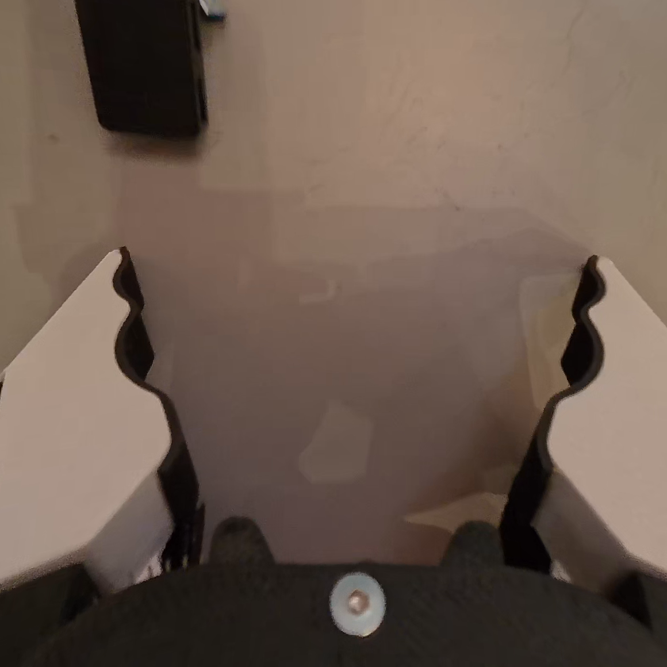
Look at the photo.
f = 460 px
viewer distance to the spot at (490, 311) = 14 centimeters
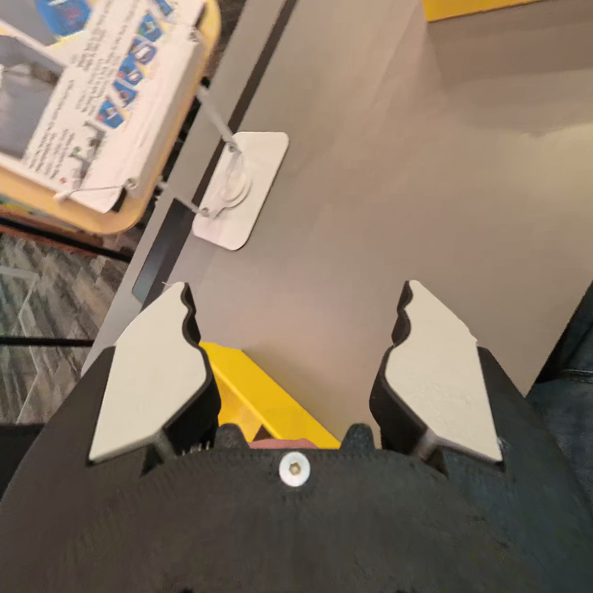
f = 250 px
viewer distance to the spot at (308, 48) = 45 centimeters
